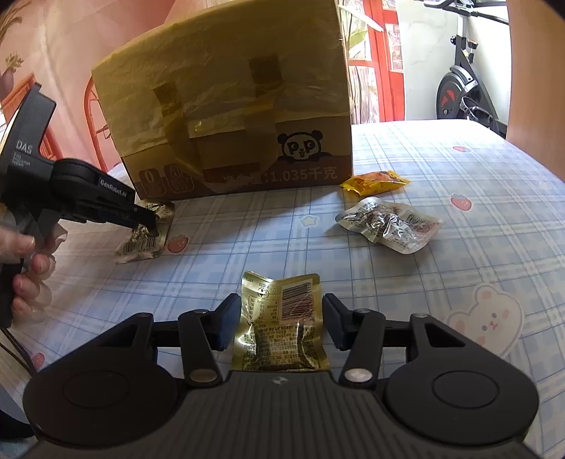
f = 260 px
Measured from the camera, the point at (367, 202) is 9in away.
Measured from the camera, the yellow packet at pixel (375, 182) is 10in away.
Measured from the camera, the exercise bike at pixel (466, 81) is 33in away.
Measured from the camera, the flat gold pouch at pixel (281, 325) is 5in away.
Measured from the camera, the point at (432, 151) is 12in away.
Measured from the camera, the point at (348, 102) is 9in away.
